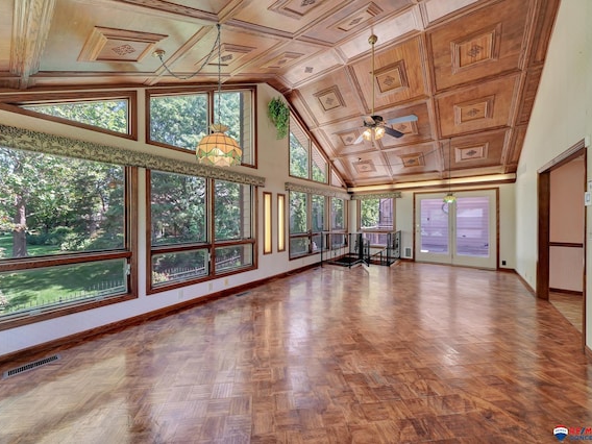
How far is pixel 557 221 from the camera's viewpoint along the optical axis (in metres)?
5.47

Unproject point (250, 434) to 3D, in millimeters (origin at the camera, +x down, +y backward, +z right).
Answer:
(1461, -1825, -316)

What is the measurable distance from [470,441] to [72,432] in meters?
2.71

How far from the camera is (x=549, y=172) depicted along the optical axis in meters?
4.69

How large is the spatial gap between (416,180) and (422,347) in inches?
270

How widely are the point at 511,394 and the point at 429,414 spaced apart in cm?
80

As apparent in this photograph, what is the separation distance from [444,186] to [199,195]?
291 inches

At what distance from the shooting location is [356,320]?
393 cm

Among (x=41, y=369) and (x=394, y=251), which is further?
(x=394, y=251)

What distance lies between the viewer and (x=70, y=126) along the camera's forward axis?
318cm

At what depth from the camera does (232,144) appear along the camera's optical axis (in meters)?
2.95

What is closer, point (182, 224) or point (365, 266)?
point (182, 224)

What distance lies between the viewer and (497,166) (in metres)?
7.63

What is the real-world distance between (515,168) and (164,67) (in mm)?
8642

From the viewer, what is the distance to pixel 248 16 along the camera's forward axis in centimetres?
316

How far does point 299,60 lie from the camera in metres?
5.04

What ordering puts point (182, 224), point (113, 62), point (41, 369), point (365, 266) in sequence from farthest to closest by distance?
point (365, 266), point (182, 224), point (113, 62), point (41, 369)

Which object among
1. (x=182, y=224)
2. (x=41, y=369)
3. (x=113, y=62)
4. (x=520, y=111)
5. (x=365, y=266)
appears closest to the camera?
(x=41, y=369)

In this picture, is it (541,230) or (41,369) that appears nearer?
(41,369)

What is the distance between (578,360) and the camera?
286 centimetres

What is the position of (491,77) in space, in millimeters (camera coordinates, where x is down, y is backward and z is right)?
(-2620, -5019, 3535)

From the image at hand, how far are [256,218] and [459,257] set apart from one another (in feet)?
21.0

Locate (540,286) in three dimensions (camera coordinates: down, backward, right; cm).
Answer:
(115, -496, 434)
